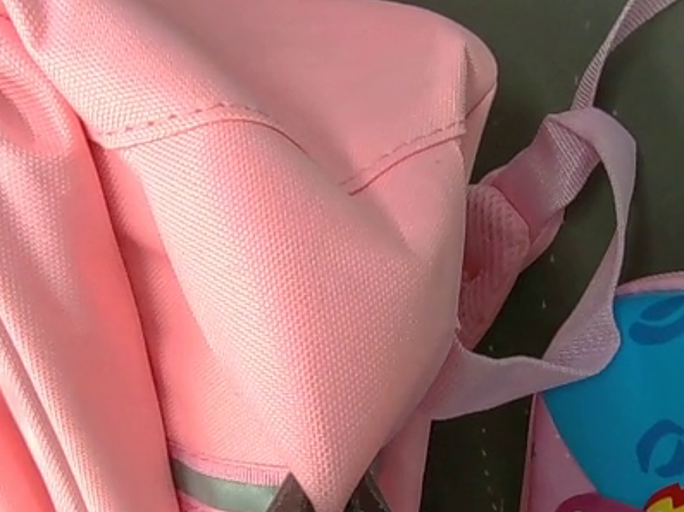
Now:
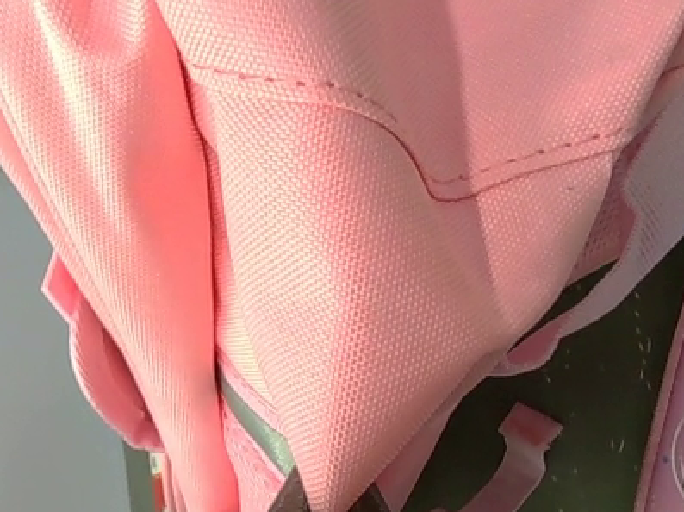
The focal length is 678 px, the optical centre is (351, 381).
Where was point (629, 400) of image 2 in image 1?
out of view
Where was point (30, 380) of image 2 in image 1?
out of view
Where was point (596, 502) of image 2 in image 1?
out of view
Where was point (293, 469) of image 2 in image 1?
moved
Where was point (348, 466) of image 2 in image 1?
moved
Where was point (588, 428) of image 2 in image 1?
out of view
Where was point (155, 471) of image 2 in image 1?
out of view
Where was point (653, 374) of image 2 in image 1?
out of view
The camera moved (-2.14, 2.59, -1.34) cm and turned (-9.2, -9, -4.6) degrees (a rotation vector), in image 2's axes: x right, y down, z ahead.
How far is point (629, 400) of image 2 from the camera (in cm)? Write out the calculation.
Match in image 1: out of view, so can't triangulate
Depth by eye ≈ 26.3 cm
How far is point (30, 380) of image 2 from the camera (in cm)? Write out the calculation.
Match in image 1: out of view, so can't triangulate
Depth by eye ≈ 84.0 cm
